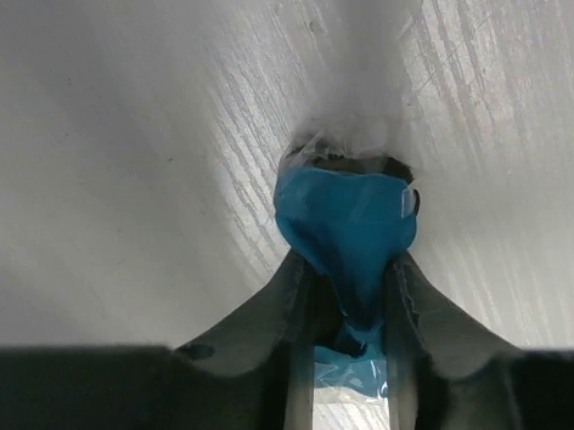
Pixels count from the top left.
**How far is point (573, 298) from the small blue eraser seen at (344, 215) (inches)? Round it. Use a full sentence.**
The straight-line distance between point (573, 298) and the small blue eraser seen at (344, 215) is 3 in.

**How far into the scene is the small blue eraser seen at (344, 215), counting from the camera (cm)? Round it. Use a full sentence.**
Relative to the camera, the small blue eraser seen at (344, 215) sits at a depth of 12 cm.

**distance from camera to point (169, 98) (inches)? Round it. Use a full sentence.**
Measured from the camera, point (169, 98) is 5 in away.

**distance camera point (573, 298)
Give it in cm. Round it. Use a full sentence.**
Point (573, 298) sits 16 cm from the camera.

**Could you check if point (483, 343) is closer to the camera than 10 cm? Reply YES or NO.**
YES

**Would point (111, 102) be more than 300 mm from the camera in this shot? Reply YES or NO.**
NO

